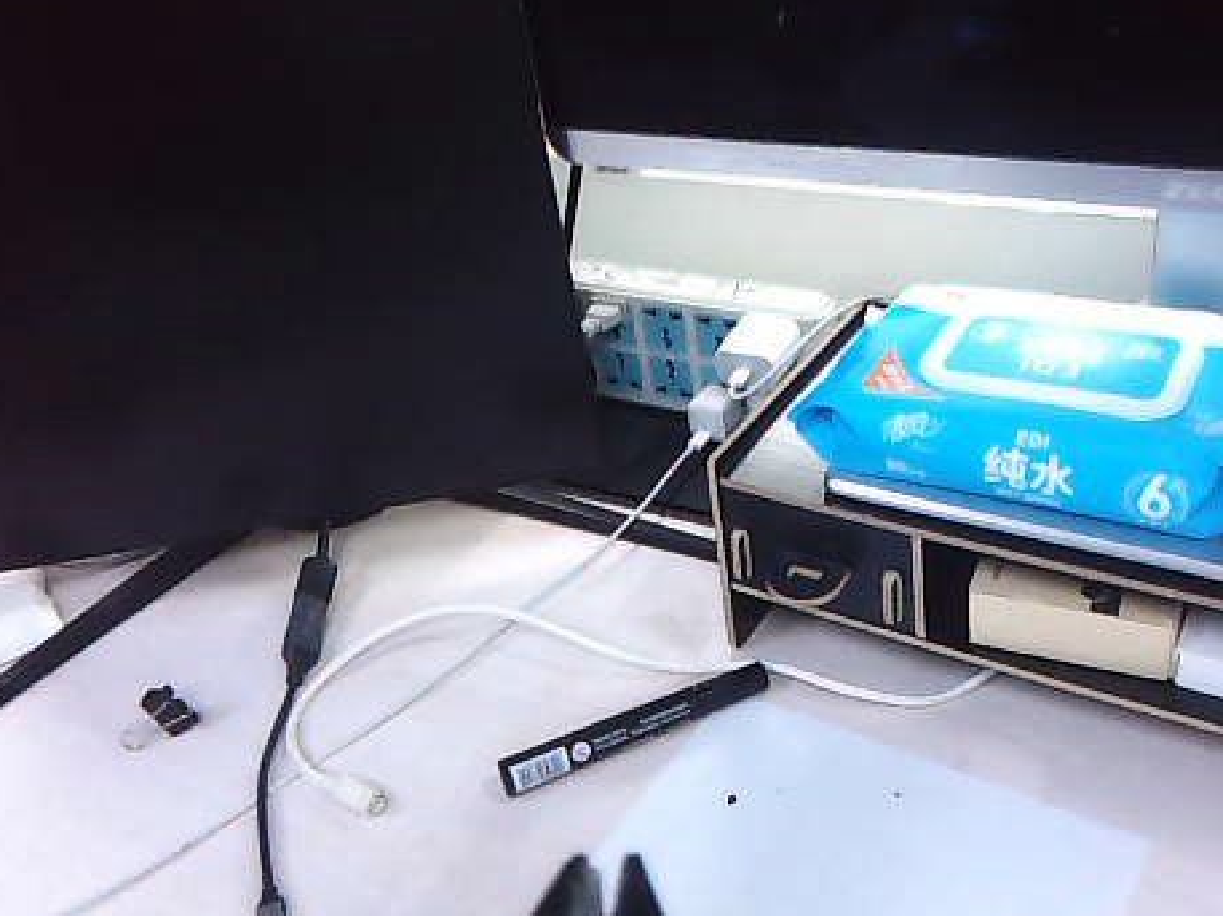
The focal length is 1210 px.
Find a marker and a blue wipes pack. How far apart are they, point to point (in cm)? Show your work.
Marker: at (547, 761), depth ≈ 57.4 cm
Blue wipes pack: at (1125, 413), depth ≈ 50.8 cm
Offset across the image ≈ 30.0 cm
Depth offset = 57.4 − 50.8 = 6.6 cm
Straight-line distance = √(offset across the image² + depth offset²) = √(30.0² + 6.6²) = 30.7 cm
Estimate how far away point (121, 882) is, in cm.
55.3
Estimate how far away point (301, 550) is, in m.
0.767
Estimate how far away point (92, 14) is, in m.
0.555
